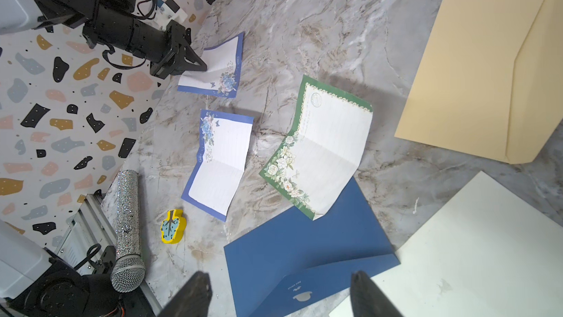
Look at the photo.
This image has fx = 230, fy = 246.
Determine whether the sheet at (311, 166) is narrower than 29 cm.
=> yep
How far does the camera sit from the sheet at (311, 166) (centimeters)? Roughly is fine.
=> Around 34 cm.
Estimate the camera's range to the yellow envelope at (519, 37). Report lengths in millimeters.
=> 261 mm, roughly.
